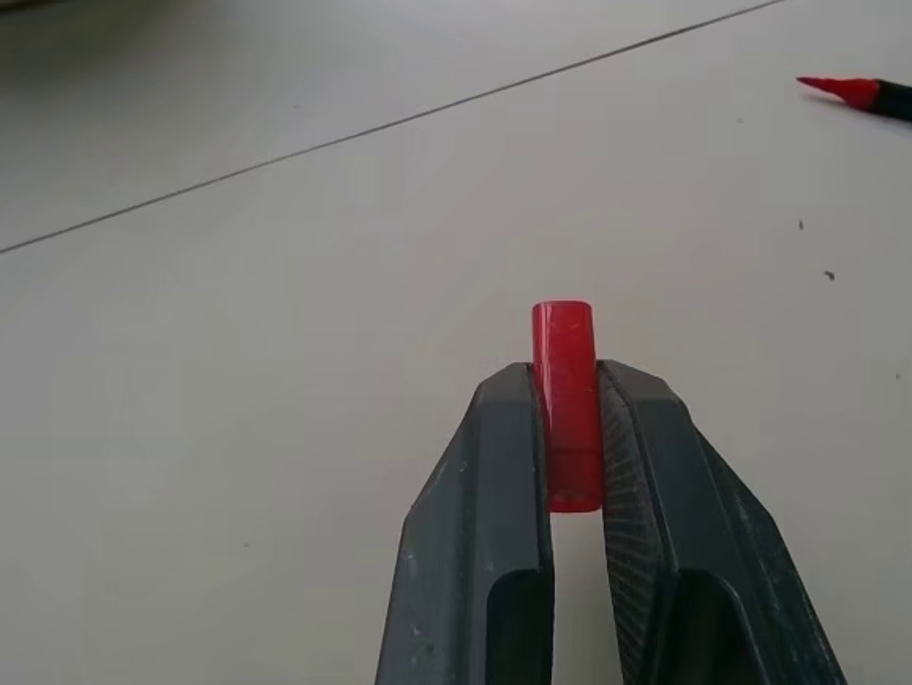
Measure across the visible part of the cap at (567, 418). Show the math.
Real size: about 3.4 cm
Opposite edges: (559, 301), (575, 511)
Size in the image = sqrt((575 - 559)^2 + (511 - 301)^2) = 211 px
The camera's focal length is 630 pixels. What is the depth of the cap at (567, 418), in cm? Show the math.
Depth = focal length * real size / size in the image = 630 * 3.4 / 211 = 10.2 cm
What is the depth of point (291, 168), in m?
0.174
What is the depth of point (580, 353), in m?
0.097
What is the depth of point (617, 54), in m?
0.234
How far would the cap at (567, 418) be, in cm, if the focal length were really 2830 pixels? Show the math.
Depth = focal length * real size / size in the image = 2830 * 3.4 / 211 = 45.6 cm
